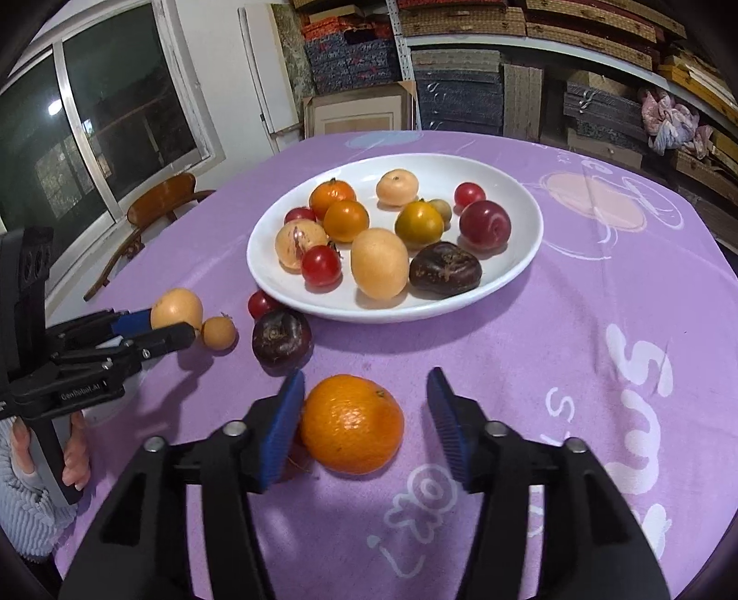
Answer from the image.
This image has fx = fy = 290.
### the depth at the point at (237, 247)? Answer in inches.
12.2

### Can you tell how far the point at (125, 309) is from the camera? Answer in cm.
28.2

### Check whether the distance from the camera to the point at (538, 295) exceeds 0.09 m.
Yes.

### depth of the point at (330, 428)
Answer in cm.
10.3

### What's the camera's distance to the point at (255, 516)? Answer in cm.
11.3

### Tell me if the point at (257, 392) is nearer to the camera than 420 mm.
Yes.

